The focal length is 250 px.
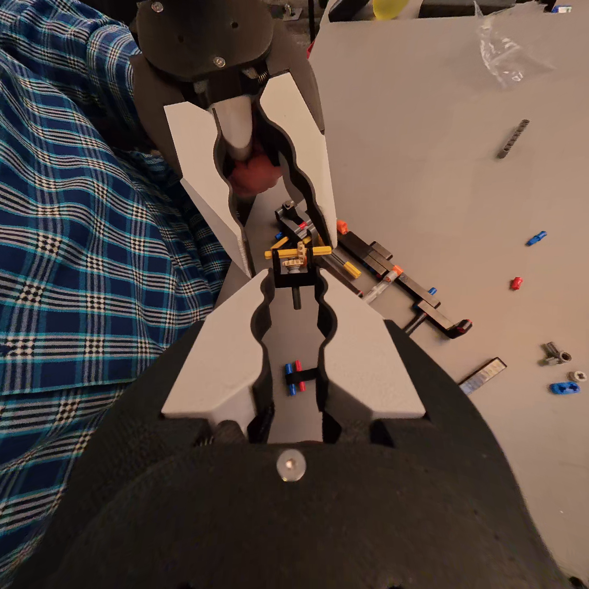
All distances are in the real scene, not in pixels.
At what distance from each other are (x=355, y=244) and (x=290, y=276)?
111 millimetres

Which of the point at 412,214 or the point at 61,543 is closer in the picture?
the point at 61,543

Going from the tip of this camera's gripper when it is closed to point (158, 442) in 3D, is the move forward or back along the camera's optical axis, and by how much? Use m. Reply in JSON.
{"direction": "back", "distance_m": 0.096}

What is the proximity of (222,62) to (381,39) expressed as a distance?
0.39 m

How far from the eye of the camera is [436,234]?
0.770ft

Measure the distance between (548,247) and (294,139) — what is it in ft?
0.79

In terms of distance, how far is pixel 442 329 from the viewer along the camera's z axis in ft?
0.65

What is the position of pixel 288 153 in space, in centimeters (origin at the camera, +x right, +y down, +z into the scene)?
(-0.4, -8.4, 14.8)

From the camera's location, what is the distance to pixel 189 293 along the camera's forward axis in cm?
17.4

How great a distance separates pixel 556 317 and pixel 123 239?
1.024 feet

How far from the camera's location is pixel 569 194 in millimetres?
234

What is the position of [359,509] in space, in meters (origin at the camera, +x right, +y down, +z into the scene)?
(0.011, 0.038, 0.044)

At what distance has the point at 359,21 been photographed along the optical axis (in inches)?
16.39

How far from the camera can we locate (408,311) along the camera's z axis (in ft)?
0.69

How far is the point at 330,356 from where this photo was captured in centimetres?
7.8

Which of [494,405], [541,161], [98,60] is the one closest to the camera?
[494,405]

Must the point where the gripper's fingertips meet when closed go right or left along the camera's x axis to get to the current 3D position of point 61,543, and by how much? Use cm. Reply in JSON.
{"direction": "left", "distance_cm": 4.1}

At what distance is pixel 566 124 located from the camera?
26.6 cm

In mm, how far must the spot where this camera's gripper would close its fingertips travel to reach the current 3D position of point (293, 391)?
97

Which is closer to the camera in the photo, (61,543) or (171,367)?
(61,543)

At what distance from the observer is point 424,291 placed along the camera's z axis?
207mm

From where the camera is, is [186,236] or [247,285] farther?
[186,236]

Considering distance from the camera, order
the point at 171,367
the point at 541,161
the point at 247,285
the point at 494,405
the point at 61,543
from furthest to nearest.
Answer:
the point at 541,161 → the point at 494,405 → the point at 247,285 → the point at 171,367 → the point at 61,543

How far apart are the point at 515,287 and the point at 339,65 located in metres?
0.38

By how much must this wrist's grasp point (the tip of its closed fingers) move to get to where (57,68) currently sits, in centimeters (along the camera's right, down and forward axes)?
(-19.8, -17.4, 5.4)

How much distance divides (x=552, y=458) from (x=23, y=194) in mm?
327

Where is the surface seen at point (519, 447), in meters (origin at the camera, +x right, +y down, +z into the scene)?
(0.151, 0.103, 0.166)
